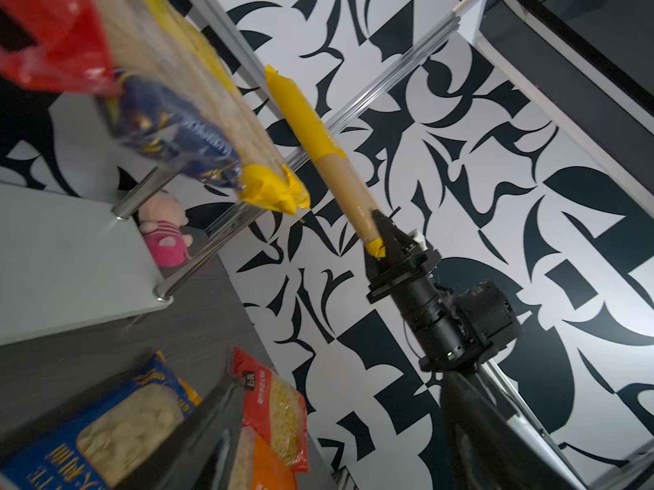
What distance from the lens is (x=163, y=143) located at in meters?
0.123

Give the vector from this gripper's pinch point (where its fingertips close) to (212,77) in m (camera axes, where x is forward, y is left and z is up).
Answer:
(0.150, 0.106, 0.189)

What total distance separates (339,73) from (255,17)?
0.269 meters

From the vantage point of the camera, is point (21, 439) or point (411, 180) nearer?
point (21, 439)

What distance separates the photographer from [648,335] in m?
0.567

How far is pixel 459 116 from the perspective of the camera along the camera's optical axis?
2.382ft

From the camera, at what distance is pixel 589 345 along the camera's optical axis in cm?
59.7

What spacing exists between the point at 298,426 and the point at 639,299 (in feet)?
2.584

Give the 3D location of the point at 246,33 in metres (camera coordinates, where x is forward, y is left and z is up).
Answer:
(0.486, 0.143, 0.356)

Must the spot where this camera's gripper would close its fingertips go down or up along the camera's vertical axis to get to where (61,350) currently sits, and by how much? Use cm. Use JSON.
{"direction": "down", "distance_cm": 7.9}

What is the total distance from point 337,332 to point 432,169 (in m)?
0.495

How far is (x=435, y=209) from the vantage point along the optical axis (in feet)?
2.369

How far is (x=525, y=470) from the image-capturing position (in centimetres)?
6.0

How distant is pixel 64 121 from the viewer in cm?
44.5

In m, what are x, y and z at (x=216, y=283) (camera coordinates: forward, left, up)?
(0.739, 0.288, -0.093)

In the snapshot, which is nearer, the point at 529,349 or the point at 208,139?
the point at 208,139

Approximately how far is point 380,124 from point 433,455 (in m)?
0.824

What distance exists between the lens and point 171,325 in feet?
1.776

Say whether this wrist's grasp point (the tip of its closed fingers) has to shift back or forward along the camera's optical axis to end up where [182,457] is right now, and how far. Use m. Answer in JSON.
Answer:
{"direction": "back", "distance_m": 0.033}

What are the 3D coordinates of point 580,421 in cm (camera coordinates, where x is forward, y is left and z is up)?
(59.1, -56.0, -36.5)

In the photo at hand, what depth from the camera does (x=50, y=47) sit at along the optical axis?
0.305 feet

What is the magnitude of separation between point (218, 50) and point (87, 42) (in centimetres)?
46.6

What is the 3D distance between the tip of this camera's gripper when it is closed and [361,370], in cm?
69.9

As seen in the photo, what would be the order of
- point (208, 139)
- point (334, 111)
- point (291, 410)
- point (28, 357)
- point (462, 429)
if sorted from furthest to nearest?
point (334, 111) → point (291, 410) → point (28, 357) → point (208, 139) → point (462, 429)

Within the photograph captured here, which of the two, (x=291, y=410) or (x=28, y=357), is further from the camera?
(x=291, y=410)

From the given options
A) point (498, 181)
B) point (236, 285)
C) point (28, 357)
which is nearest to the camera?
point (28, 357)

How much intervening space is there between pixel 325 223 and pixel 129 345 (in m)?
0.515
